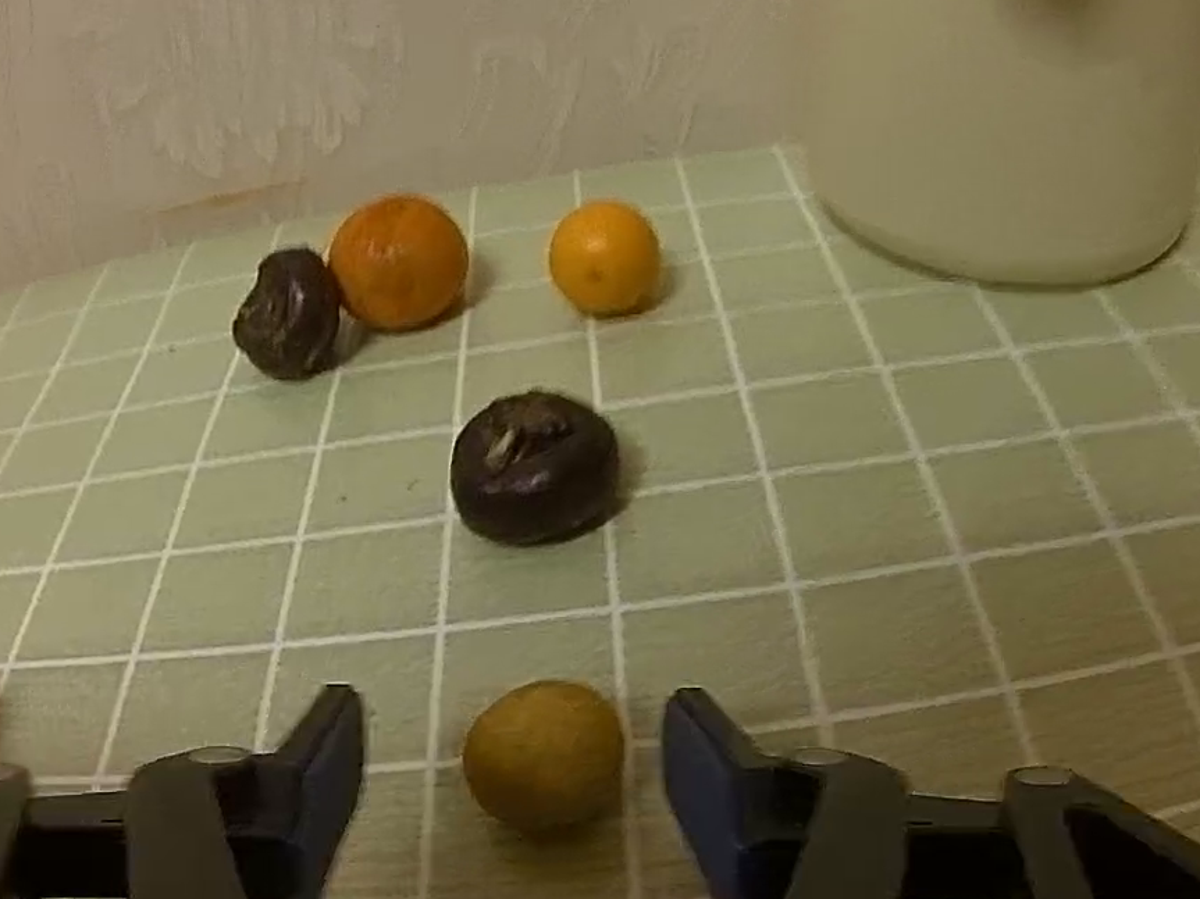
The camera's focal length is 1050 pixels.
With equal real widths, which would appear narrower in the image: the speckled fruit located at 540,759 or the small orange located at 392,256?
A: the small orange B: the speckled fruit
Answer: A
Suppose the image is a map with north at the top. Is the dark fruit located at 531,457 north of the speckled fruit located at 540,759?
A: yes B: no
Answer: A
